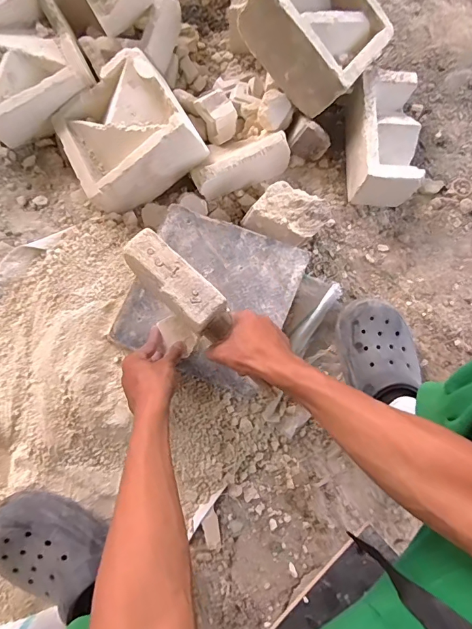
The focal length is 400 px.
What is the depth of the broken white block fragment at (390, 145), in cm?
70.9
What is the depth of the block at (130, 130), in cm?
69.5
